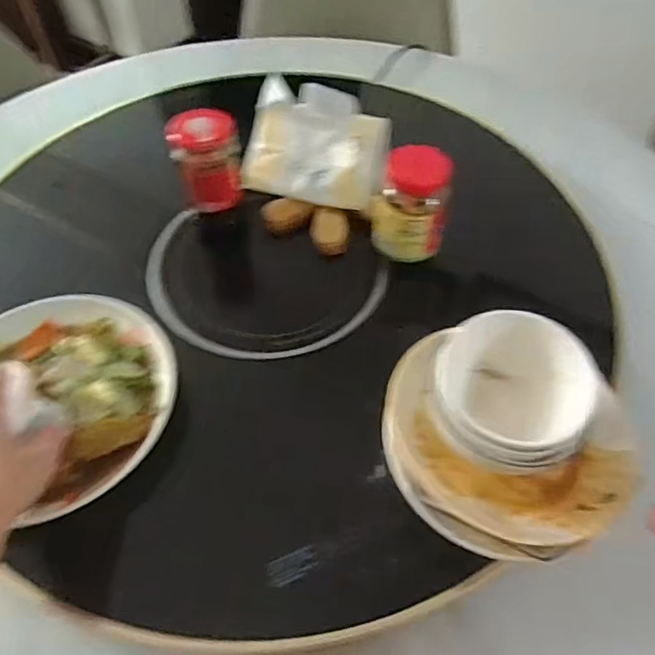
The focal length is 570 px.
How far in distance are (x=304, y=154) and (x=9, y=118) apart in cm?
56.9

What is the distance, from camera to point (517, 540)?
42.8cm

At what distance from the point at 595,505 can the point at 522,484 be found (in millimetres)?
57

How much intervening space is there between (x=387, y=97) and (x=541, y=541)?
2.552 feet

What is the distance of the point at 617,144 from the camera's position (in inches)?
35.13

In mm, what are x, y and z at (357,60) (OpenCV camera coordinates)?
(54, -482, 1011)

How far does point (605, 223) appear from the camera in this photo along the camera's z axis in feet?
2.55

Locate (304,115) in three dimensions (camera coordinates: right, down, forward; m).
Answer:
(-0.026, -0.245, 0.650)

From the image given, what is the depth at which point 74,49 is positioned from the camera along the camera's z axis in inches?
93.03

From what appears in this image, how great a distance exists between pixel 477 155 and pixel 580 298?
28.3cm

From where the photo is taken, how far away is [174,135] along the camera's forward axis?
594 mm

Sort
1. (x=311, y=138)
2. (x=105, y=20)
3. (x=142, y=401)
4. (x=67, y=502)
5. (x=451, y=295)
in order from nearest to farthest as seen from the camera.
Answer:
1. (x=67, y=502)
2. (x=142, y=401)
3. (x=311, y=138)
4. (x=451, y=295)
5. (x=105, y=20)

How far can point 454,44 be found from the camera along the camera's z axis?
1074 mm

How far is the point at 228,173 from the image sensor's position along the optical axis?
63.8 centimetres

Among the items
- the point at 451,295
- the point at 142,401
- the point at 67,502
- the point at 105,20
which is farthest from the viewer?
the point at 105,20

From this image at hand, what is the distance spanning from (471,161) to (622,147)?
0.23m

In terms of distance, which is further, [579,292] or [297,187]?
[579,292]

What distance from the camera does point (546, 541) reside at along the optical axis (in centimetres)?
42.6

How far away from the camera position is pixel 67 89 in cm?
97.5

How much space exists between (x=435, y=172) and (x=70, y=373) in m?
0.41

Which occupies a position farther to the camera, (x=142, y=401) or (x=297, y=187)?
(x=297, y=187)

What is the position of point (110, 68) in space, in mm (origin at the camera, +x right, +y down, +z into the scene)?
(-383, -457, 994)
